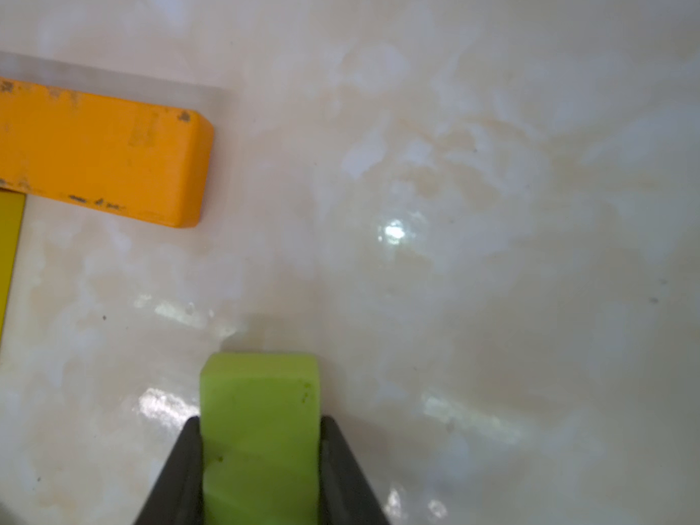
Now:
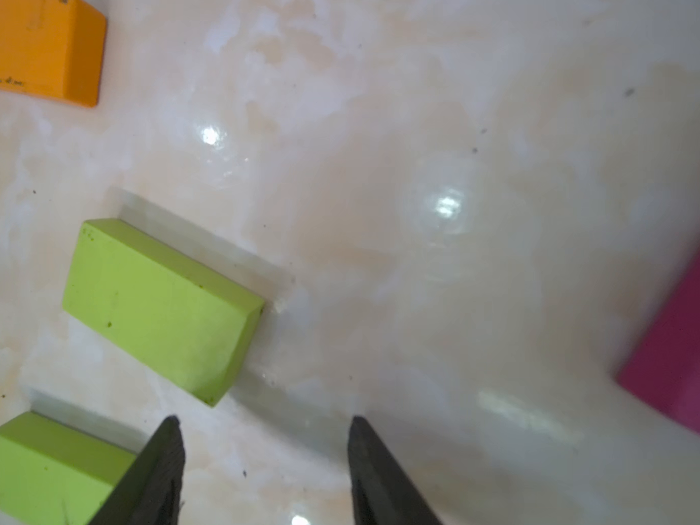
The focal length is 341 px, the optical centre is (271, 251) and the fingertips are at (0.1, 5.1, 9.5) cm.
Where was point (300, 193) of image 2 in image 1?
[457, 333]
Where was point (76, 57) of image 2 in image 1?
[194, 179]
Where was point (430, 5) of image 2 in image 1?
[606, 152]
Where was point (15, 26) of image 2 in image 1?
[112, 139]
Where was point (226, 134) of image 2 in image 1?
[366, 265]
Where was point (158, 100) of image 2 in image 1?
[279, 223]
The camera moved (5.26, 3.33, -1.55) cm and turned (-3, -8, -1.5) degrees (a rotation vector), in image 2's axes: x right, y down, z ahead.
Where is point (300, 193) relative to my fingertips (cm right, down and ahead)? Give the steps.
Match in image 1: (457, 333)
Lens distortion: small
Without the rotation = (457, 333) rotated by (3, 8, 1.5) degrees = (519, 327)
Shift in x = 519 - 300 = 219 px
Pixels from centre = 519 - 271 = 248 px
Depth = (focal length * move right - pixels from centre * move ahead) / shift = (341 * 5.26 - 248 * (-1.55)) / 219 = (1793.66 - (-384.4)) / 219 = 2178.06 / 219 = 9.9 cm
Right of the camera = (x - centre x) * depth / focal length = (300 - 271) * 9.9 / 341 = 0.8 cm
Down from the camera = (y - centre y) * depth / focal length = (193 - 251) * 9.9 / 341 = -1.7 cm
Offset = (right, down, depth) - fingertips = (0.8, -1.7, 9.9) - (0.1, 5.1, 9.5) = (0.7, -6.8, 0.4) cm
Between the fingers? no
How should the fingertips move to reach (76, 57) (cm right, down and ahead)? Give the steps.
Match in image 1: (194, 179)
Lens distortion: small
Without the rotation = (194, 179) rotated by (3, 8, 1.5) degrees = (244, 160)
Shift in x = 244 - 76 = 168 px
Pixels from centre = 244 - 271 = -27 px
Depth = (focal length * move right - pixels from centre * move ahead) / shift = (341 * 5.26 - (-27) * (-1.55)) / 168 = (1793.66 - 41.85) / 168 = 1751.81 / 168 = 10.4 cm
Right of the camera ~ -6.0 cm
Down from the camera ~ -5.5 cm
Offset = (right, down, depth) - fingertips = (-6.0, -5.5, 10.4) - (0.1, 5.1, 9.5) = (-6.1, -10.6, 0.9) cm
Between the fingers? no
